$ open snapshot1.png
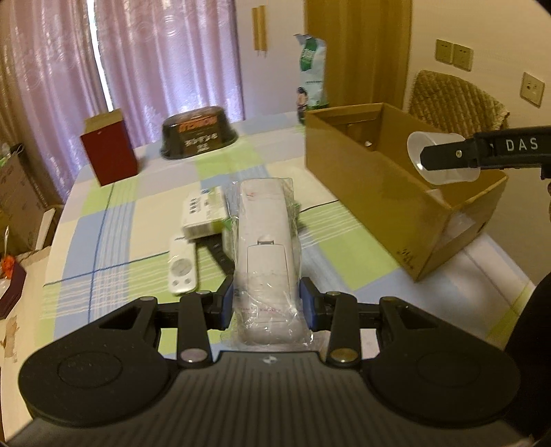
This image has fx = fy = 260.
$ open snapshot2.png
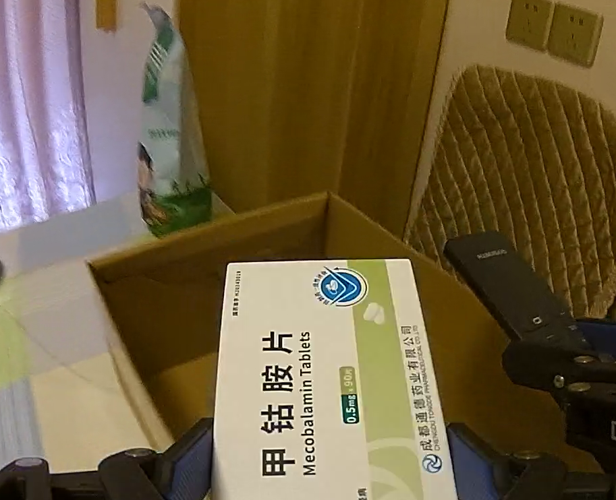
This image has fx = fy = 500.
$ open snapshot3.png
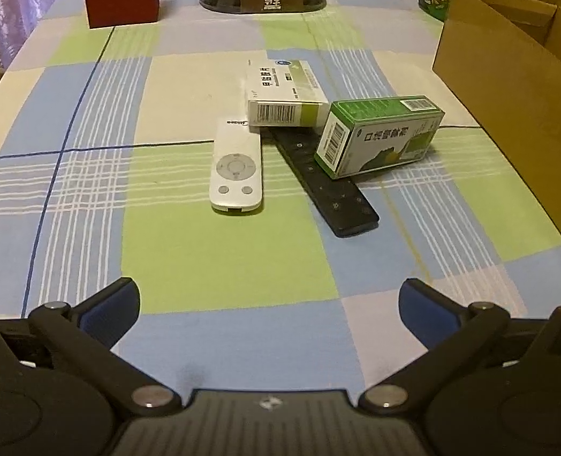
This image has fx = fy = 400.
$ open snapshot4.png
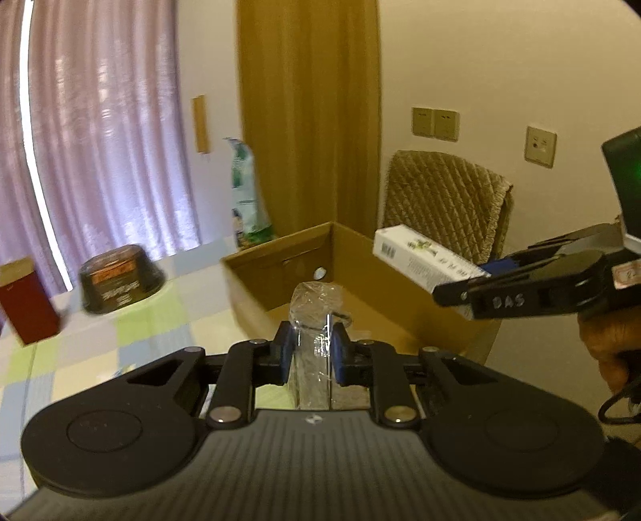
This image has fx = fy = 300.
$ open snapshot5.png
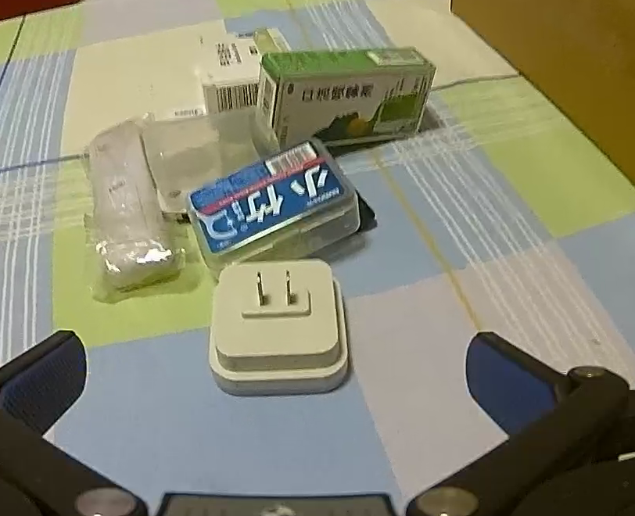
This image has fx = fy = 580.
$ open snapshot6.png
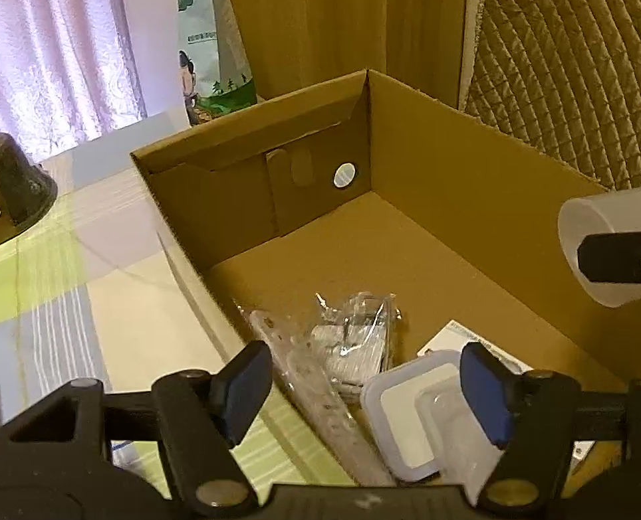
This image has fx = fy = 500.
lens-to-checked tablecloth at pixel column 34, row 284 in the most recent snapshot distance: 0.422 m
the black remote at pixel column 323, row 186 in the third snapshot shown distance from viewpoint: 0.314 m
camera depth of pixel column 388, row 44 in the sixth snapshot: 0.812 m
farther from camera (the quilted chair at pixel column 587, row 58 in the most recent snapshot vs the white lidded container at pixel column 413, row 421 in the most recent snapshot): the quilted chair
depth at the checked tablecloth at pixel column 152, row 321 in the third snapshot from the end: 0.490 m
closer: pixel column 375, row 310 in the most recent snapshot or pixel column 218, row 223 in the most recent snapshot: pixel column 375, row 310 in the most recent snapshot
